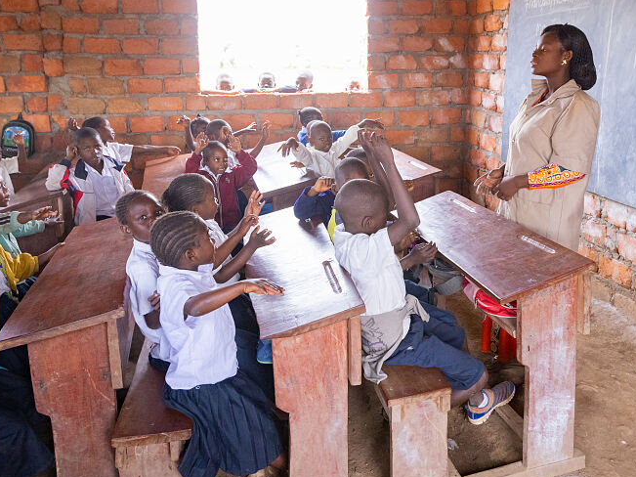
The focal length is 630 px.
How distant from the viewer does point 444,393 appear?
6.66ft

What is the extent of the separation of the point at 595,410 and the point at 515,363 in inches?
18.2

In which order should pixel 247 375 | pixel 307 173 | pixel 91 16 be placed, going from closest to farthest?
1. pixel 247 375
2. pixel 307 173
3. pixel 91 16

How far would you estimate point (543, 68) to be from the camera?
2.48 metres

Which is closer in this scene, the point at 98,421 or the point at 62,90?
the point at 98,421

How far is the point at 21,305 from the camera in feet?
6.71

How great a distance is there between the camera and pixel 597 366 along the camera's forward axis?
9.86ft

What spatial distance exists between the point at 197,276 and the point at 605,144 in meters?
2.70

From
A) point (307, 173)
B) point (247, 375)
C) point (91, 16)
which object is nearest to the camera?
point (247, 375)

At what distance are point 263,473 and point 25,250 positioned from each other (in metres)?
2.39

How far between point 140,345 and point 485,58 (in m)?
3.49

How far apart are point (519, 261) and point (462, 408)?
0.85m

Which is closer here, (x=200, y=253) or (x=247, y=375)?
(x=200, y=253)

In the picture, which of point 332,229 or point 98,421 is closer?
point 98,421

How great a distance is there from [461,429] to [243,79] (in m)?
5.94

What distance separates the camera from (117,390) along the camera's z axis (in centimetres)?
238

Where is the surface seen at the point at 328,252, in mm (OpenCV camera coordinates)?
(42, 53, 2382)

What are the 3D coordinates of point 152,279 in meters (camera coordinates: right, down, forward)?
(-0.53, 0.13, 2.06)

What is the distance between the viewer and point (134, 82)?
5024 millimetres

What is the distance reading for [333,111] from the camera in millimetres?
5326

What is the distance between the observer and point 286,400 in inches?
75.3

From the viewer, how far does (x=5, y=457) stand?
1.99 metres

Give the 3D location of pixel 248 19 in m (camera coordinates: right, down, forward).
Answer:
(-0.68, -2.16, 6.17)
